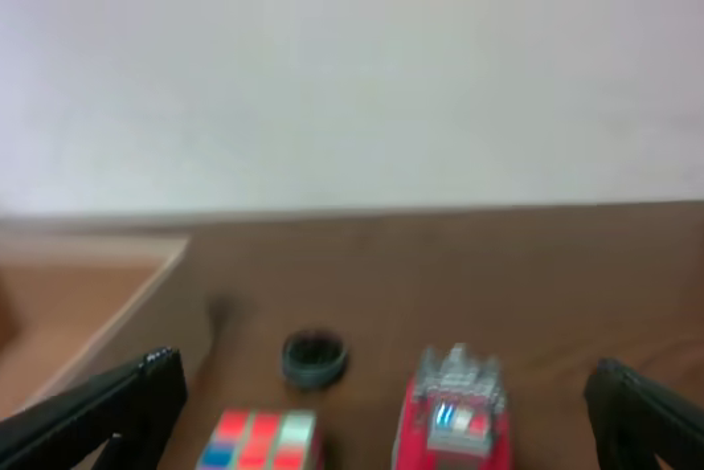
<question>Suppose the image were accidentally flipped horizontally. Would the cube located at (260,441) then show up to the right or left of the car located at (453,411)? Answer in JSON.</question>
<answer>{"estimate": "right"}</answer>
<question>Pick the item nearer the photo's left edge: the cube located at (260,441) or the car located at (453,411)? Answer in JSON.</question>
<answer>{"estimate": "the cube"}</answer>
